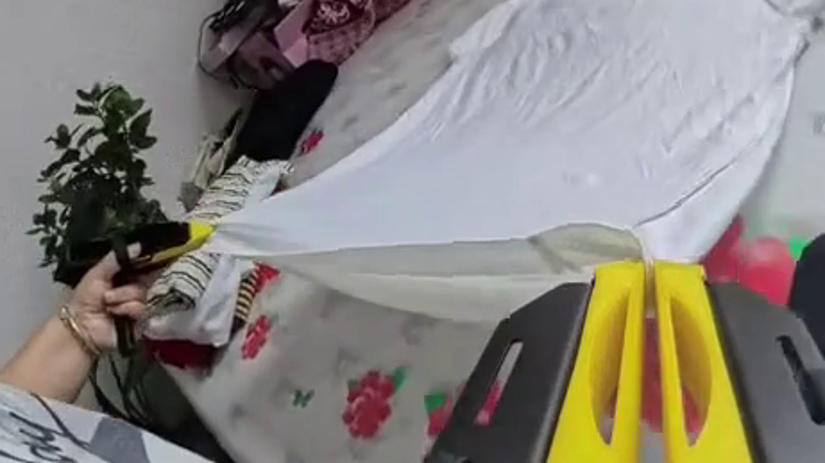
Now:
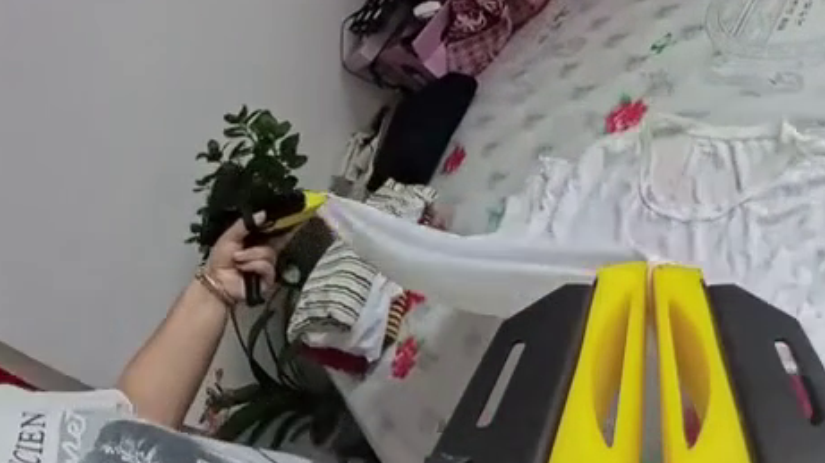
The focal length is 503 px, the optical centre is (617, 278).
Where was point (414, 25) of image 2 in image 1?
[276, 15]
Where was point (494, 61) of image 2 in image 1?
[356, 52]
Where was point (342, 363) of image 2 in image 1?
[188, 357]
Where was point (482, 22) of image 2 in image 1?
[345, 14]
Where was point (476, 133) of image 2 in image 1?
[336, 113]
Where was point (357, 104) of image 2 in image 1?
[210, 106]
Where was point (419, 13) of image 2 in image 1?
[283, 2]
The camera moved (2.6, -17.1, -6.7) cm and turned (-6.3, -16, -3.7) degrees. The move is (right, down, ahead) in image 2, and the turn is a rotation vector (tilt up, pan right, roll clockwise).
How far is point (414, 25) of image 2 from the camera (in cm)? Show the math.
Match in image 1: (276, 15)
Lens distortion: too large to triangulate
Depth by eye ≈ 126.0 cm
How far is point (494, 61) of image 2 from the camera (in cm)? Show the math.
Match in image 1: (356, 52)
Lens distortion: too large to triangulate
Depth by eye ≈ 132.3 cm
